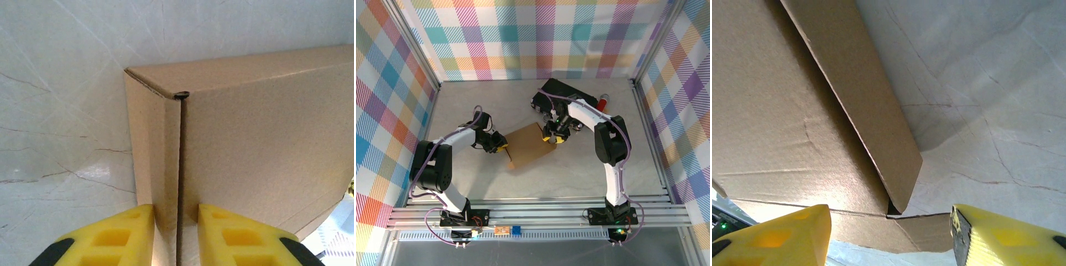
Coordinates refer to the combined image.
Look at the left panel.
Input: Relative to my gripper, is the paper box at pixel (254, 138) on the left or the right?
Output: right
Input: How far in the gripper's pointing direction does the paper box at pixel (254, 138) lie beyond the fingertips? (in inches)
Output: 0.6
